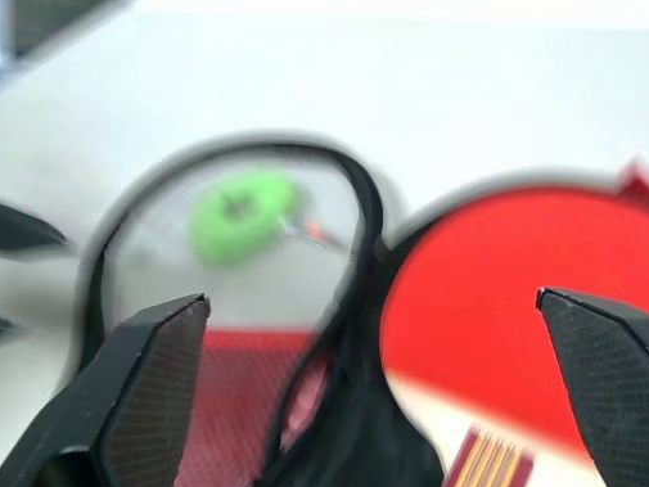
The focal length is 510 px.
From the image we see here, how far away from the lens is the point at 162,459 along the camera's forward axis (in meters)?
0.077

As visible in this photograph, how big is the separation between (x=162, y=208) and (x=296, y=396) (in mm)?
180

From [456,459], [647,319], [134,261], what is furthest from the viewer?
[134,261]

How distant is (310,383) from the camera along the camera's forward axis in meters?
0.238

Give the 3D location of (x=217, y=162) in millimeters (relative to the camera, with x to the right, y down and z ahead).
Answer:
(-79, -60, 378)

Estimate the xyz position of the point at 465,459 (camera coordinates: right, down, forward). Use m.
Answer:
(0.059, 0.090, 0.207)

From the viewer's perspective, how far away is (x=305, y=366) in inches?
9.50

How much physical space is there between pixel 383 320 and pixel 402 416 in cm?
5.0

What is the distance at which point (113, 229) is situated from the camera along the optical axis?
1.120ft

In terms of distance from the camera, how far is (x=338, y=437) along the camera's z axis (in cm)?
21.7

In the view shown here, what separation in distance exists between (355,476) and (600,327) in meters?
0.151

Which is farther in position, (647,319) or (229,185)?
(229,185)

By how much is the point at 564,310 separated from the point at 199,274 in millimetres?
241

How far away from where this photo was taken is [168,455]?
80 millimetres

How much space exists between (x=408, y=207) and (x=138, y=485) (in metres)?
0.272

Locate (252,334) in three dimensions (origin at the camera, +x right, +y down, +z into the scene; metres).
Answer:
(-0.038, 0.048, 0.264)

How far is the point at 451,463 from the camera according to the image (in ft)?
0.678

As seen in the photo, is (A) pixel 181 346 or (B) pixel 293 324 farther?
(B) pixel 293 324

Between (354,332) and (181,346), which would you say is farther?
(354,332)

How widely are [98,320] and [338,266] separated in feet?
0.464

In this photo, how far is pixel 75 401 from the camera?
6.5 cm

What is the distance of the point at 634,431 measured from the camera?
0.241 ft

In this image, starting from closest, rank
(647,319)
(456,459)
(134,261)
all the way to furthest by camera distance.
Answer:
(647,319) → (456,459) → (134,261)
